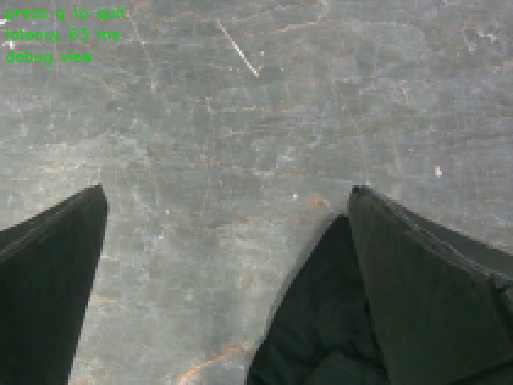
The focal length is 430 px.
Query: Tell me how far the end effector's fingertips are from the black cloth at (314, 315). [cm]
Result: 25.3 cm in a straight line.
